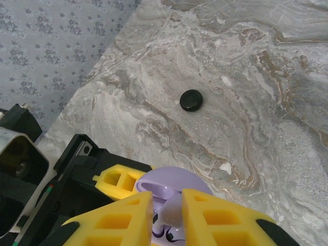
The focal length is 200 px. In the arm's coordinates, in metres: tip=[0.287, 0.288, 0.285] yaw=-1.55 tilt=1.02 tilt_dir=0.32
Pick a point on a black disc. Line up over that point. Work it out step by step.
Black disc: pixel (191, 100)
Going straight down, the gripper lands at: (175, 201)
Error right in the picture ≈ -0.054 m, ignoring height (the point only appears right of the landing spot because of the viewpoint)
Error up in the picture ≈ 0.226 m
Picture right, in the arm's axes = (cos(yaw), sin(yaw)) = (cos(-1.55), sin(-1.55)) = (0.021, -1.000)
Picture up, in the arm's axes = (-sin(yaw), cos(yaw)) = (1.000, 0.021)
Move = error right × picture right + error up × picture up = -0.054 × (0.021, -1.000) + 0.226 × (1.000, 0.021) = (0.225, 0.059) m
New position = tip + move = (0.287, 0.288) + (0.225, 0.059) = (0.512, 0.347) m
Length of the move = √(0.225² + 0.059²) = 0.233 m
Lined up already (within 0.02 m)? 0.233 ≥ 0.02, so no
